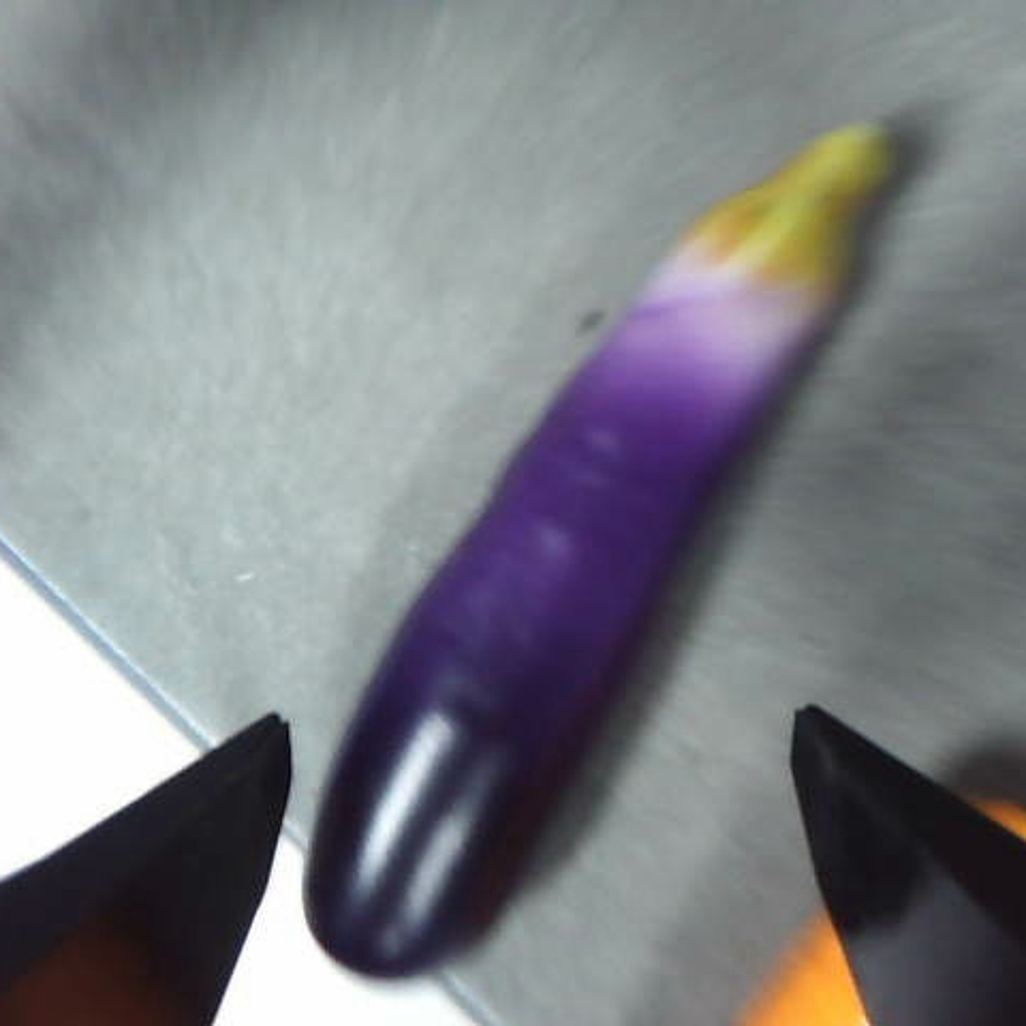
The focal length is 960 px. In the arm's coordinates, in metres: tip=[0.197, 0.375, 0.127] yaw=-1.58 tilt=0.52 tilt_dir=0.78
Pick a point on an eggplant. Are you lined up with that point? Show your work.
Eggplant: at (567, 580)
Where the gripper would land: (707, 640)
Error right in the image ≈ -0.020 m
Error up in the image ≈ 0.016 m
Image right, in the arm's axes = (cos(yaw), sin(yaw)) = (cos(-1.58), sin(-1.58)) = (-0.009, -1.000)
Image up, in the arm's axes = (-sin(yaw), cos(yaw)) = (1.000, -0.009)
Move = error right × image right + error up × image up = -0.020 × (-0.009, -1.000) + 0.016 × (1.000, -0.009) = (0.016, 0.020) m
Goal = tip + move = (0.197, 0.375) + (0.016, 0.020) = (0.213, 0.395) m
Distance to move = √(0.016² + 0.020²) = 0.026 m
Lined up (within 0.02 m)? 0.026 ≥ 0.02, so no
